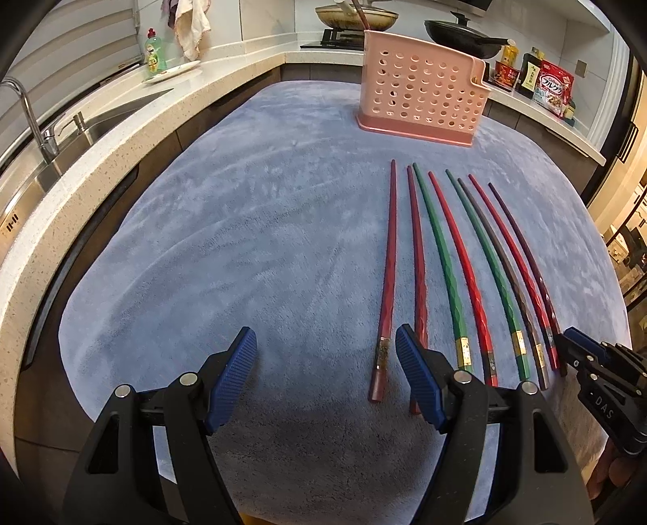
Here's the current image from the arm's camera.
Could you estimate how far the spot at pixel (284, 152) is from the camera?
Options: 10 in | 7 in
10 in
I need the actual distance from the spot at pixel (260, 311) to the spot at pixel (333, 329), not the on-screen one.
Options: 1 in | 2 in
2 in
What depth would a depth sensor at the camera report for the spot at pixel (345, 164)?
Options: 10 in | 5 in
10 in
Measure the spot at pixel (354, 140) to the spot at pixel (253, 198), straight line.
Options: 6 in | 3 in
6 in
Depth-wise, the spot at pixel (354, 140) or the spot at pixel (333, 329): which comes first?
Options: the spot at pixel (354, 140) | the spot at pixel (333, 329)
the spot at pixel (333, 329)
